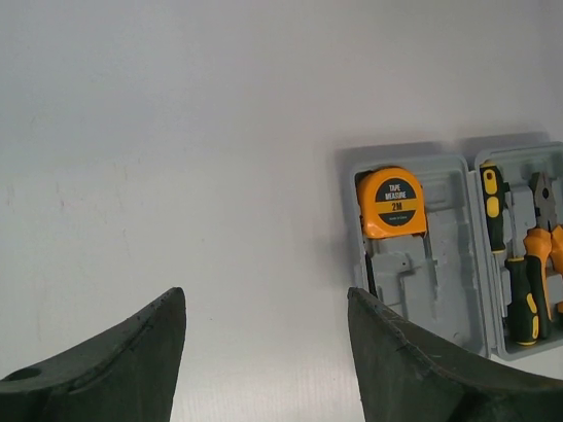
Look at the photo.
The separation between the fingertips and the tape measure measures 221 mm.
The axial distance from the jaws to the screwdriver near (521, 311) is 113 mm.
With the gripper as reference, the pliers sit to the right.
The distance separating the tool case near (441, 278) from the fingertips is 267 mm.
